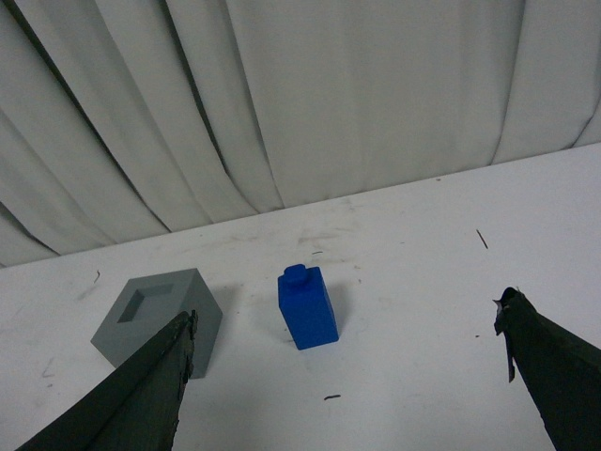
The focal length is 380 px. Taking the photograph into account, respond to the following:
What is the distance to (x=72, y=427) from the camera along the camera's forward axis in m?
0.063

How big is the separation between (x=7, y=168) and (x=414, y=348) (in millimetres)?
635

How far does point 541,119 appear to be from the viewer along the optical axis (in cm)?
52.4

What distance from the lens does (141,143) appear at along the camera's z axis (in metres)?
0.540

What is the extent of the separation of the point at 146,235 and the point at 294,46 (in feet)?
1.388

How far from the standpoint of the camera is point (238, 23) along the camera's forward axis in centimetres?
42.8

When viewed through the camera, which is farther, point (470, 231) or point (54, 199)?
point (54, 199)

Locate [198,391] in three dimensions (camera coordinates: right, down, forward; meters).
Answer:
(-0.106, 0.167, 0.386)

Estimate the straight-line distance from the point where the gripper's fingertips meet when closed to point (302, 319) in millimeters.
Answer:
272

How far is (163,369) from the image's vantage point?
0.081 metres

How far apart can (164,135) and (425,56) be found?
0.361 meters

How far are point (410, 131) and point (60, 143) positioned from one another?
0.503m

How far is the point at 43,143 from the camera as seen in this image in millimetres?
533

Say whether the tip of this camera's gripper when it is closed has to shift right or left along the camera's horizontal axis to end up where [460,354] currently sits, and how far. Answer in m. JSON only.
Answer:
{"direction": "right", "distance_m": 0.140}

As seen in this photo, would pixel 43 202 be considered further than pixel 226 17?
Yes

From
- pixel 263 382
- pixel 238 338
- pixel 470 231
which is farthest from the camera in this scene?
pixel 470 231

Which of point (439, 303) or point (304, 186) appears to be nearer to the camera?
point (439, 303)

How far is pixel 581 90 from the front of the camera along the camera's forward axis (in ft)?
1.625

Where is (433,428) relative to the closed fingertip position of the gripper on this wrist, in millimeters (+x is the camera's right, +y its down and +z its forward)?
(99, 138, 198)

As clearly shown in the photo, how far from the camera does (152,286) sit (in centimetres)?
41.5

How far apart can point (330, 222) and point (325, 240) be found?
4.4 cm

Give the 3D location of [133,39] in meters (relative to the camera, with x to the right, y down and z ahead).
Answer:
(-0.198, -0.225, 0.438)

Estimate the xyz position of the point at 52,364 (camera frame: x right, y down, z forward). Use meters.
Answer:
(-0.325, 0.175, 0.483)

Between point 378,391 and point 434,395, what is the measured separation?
0.156 ft

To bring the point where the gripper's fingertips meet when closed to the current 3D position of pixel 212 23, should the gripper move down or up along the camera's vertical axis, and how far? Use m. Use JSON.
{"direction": "up", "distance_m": 0.263}

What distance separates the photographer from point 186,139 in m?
0.525

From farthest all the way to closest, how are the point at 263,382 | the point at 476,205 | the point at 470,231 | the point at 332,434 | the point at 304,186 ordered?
1. the point at 304,186
2. the point at 476,205
3. the point at 470,231
4. the point at 263,382
5. the point at 332,434
